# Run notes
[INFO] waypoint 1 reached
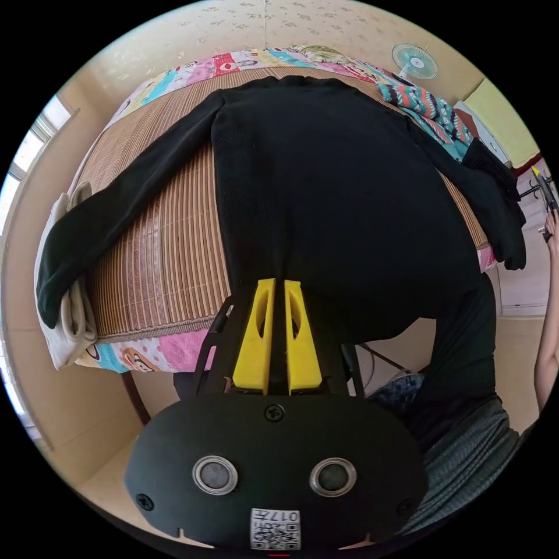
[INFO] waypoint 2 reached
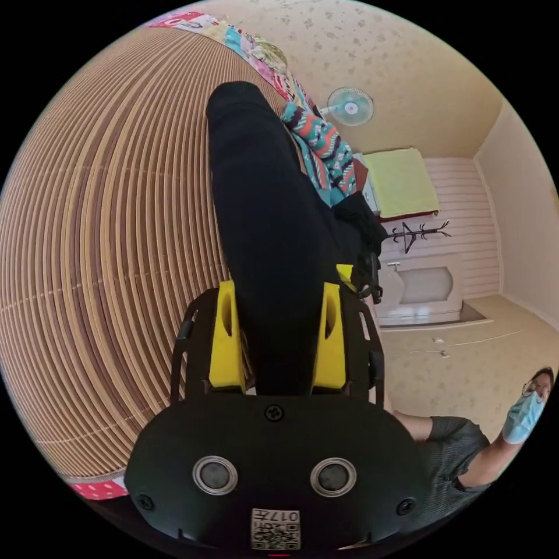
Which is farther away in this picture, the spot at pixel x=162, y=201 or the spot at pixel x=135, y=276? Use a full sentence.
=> Measured from the camera, the farther of the spot at pixel x=162, y=201 and the spot at pixel x=135, y=276 is the spot at pixel x=162, y=201.
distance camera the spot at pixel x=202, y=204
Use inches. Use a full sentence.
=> The range from the camera to the spot at pixel x=202, y=204 is 6.9 inches.
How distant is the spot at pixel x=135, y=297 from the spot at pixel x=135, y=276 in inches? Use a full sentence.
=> Measured in 3D, the distance from the spot at pixel x=135, y=276 to the spot at pixel x=135, y=297 is 0.7 inches.
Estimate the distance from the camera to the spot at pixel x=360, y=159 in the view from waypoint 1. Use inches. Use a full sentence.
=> Looking through the camera, the spot at pixel x=360, y=159 in the view from waypoint 1 is about 10.0 inches away.
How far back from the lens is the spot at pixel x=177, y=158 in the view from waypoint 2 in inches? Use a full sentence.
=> The distance between the lens and the spot at pixel x=177, y=158 in the view from waypoint 2 is 5.4 inches.
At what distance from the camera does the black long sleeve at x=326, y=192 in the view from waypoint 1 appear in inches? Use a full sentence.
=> Relative to the camera, the black long sleeve at x=326, y=192 in the view from waypoint 1 sits at a depth of 9.6 inches.
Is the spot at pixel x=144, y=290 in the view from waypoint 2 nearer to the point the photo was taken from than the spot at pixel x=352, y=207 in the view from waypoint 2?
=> yes
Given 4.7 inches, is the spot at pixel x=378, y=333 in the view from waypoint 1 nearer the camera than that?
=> no
